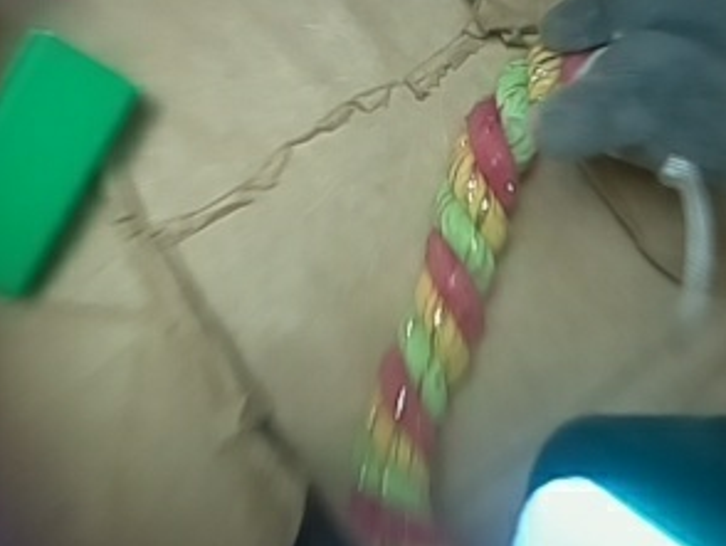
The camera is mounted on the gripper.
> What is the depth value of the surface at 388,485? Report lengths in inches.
7.3 inches
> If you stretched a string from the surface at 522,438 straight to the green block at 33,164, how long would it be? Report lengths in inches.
5.2 inches
